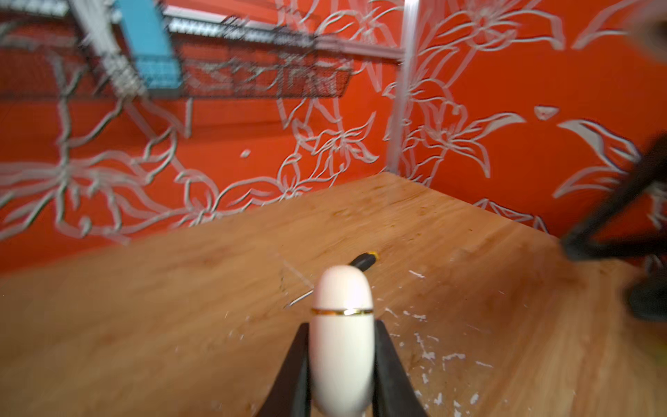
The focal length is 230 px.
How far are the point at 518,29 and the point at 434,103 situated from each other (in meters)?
0.262

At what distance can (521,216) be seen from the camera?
0.671 m

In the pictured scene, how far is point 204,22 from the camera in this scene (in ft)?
1.477

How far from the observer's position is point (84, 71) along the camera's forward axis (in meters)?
0.393

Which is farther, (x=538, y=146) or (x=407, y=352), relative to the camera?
(x=538, y=146)

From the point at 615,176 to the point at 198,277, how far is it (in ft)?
2.897

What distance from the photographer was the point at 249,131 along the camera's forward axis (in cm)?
60.2

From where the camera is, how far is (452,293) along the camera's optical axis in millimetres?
397

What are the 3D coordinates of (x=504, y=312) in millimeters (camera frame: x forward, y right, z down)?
(364, 258, 163)

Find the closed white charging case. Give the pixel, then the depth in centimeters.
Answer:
(342, 288), 7.7 centimeters

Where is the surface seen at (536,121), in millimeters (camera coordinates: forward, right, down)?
(600, 507, -190)

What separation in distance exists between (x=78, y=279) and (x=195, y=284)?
201 mm

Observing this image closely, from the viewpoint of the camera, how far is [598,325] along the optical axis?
0.347 metres

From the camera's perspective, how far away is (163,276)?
1.346 feet

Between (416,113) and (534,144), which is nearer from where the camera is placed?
(534,144)

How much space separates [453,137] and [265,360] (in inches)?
30.51

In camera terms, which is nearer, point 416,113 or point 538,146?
point 538,146

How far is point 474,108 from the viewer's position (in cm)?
70.7
